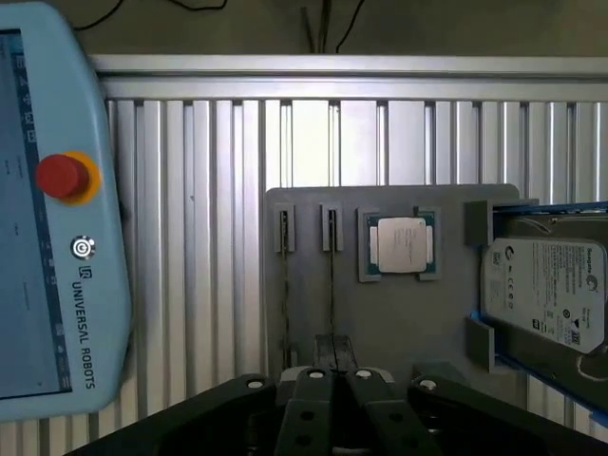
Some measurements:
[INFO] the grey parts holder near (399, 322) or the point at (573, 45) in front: The grey parts holder near (399, 322)
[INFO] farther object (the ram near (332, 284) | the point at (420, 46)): The point at (420, 46)
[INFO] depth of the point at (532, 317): 23.5 centimetres
